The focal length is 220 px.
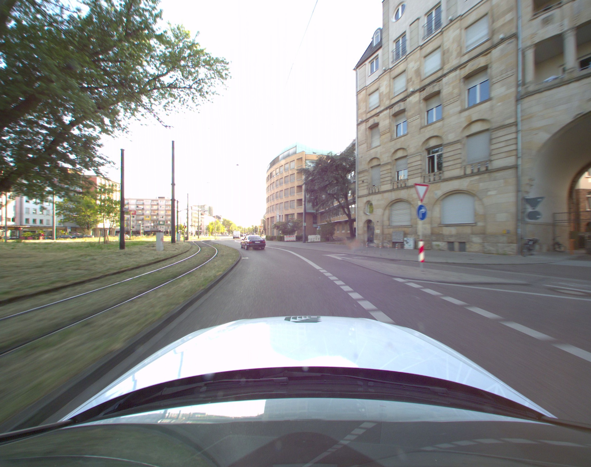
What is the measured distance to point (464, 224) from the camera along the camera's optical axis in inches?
633

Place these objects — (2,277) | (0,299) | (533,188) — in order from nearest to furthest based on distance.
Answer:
1. (0,299)
2. (2,277)
3. (533,188)

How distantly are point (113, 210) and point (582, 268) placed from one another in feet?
103

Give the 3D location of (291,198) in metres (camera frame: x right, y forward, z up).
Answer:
(-2.26, 59.55, 9.10)

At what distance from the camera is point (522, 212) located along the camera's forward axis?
44.4ft

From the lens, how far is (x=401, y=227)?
2043cm

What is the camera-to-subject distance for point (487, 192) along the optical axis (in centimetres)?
1480

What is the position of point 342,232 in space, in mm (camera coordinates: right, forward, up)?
(8270, 42306, -24)

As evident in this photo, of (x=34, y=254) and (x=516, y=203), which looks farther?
(x=516, y=203)

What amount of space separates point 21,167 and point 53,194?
184 cm

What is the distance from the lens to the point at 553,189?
17.0m

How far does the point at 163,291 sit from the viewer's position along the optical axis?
560 centimetres

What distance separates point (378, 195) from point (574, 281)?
54.1ft

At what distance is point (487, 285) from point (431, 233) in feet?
44.2

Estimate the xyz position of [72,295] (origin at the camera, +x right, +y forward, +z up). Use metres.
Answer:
(-5.41, 5.27, -1.50)

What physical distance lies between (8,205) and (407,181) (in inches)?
1039

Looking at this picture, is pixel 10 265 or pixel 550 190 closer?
pixel 10 265

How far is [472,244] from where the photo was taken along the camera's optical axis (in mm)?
15668

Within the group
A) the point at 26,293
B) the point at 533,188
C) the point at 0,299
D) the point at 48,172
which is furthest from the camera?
the point at 533,188

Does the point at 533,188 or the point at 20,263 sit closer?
the point at 20,263

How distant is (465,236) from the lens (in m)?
16.0

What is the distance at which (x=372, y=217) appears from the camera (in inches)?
908

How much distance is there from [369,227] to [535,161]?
13.2 meters
